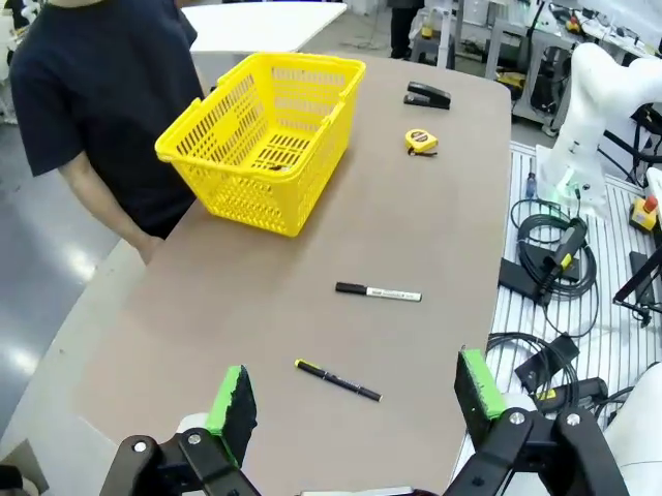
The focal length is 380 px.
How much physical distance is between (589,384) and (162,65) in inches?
40.80

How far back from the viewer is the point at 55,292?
1.69 metres

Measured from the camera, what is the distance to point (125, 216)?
77.3cm

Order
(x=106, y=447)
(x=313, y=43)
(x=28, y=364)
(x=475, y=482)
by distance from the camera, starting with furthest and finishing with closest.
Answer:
(x=313, y=43) → (x=28, y=364) → (x=106, y=447) → (x=475, y=482)

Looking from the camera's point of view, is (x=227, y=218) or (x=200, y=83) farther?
(x=200, y=83)

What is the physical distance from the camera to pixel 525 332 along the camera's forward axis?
678 mm

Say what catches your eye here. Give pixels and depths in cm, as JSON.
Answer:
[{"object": "black cap", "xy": [351, 288], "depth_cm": 58.9}, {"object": "small round yellow-and-black tape measure", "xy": [418, 141], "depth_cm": 77.2}, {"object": "yellow basket", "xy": [263, 141], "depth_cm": 80.9}, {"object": "black stapler", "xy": [427, 96], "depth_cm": 85.9}]

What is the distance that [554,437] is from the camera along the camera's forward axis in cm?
8.2

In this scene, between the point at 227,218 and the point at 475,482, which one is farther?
the point at 227,218

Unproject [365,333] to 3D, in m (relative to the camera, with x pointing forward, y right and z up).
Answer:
(0.552, 0.055, -0.124)

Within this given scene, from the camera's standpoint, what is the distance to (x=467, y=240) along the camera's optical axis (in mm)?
641

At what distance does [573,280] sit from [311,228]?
1.956 feet

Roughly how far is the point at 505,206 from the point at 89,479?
1751 millimetres

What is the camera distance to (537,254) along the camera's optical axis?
76.2 cm

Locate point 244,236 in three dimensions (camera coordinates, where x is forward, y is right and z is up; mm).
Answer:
(670, -153, 27)

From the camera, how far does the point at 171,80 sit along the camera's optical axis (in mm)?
666

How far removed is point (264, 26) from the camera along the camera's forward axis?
51.77 inches

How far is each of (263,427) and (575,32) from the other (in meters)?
2.28
